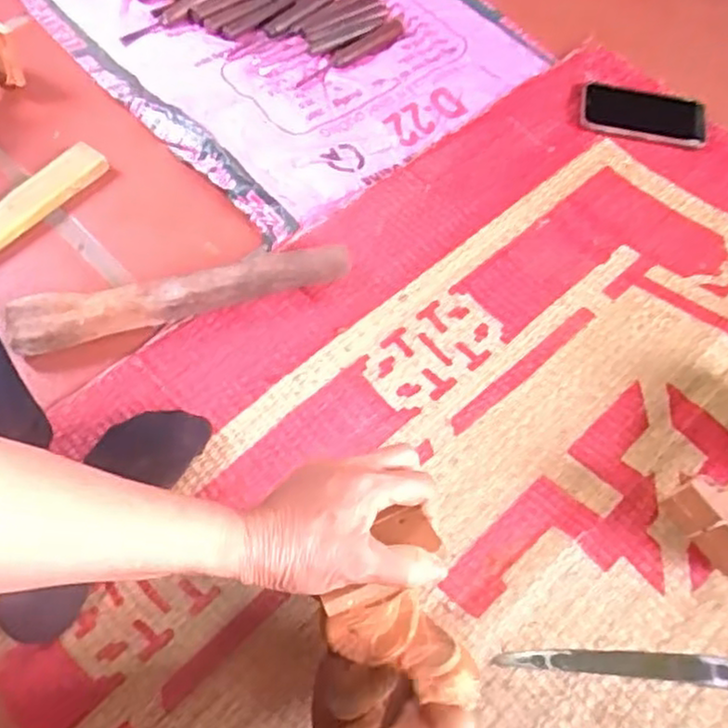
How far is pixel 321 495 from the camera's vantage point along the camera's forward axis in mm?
417

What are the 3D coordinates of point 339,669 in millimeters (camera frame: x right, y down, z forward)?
(-17, 210, 490)

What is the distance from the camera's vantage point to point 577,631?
22.38 inches

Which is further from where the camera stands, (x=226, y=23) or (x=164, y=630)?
(x=226, y=23)

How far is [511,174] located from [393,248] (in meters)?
0.164

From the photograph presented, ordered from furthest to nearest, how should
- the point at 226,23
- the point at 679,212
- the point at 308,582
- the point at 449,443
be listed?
the point at 226,23
the point at 679,212
the point at 449,443
the point at 308,582

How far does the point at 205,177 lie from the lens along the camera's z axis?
778 mm

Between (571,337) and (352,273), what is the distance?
0.226 metres

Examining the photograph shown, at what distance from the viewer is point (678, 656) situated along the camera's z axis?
55.7 cm

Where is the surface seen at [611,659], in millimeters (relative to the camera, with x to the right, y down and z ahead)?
(194, 231, 556)

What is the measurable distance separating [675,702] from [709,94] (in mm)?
676

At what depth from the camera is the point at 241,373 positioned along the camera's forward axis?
0.675 metres

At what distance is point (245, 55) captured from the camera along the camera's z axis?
2.891 ft

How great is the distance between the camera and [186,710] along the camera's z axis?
0.534m

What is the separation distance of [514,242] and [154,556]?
509 mm

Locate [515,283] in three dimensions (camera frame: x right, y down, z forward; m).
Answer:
(0.153, -0.081, 0.714)

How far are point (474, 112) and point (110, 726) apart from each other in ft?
2.351

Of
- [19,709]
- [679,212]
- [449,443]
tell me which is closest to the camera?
[19,709]

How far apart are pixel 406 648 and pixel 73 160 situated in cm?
61.5

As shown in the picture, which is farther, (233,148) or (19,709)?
(233,148)

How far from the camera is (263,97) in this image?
0.841m

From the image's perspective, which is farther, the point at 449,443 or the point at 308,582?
the point at 449,443

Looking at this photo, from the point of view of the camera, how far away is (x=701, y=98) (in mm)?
842
